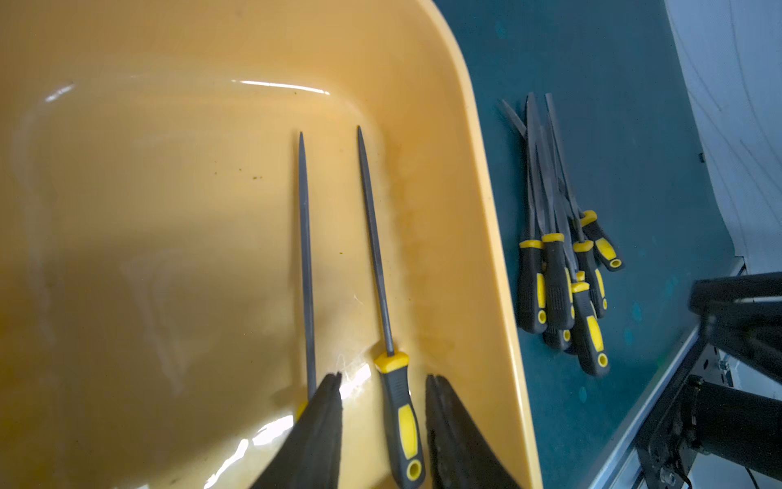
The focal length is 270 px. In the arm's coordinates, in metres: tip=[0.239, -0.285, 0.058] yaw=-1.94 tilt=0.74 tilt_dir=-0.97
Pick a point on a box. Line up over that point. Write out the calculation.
Box: at (473, 203)
Going straight down, the gripper lands at: (346, 358)
Gap right in the picture ≈ 0.028 m
Gap up in the picture ≈ 0.063 m
Picture right, in the arm's axes = (cos(yaw), sin(yaw)) = (cos(-1.94), sin(-1.94)) = (-0.361, -0.933)
Picture up, in the arm's axes = (-sin(yaw), cos(yaw)) = (0.933, -0.361)
Move = gap right * picture right + gap up * picture up = 0.028 * (-0.361, -0.933) + 0.063 * (0.933, -0.361) = (0.049, -0.049) m
Target = tip + move = (0.239, -0.285) + (0.049, -0.049) = (0.288, -0.334) m
Distance to move = sqrt(0.049^2 + (-0.049)^2) = 0.069 m
Lined up already (within 0.02 m)? 0.069 >= 0.02, so no
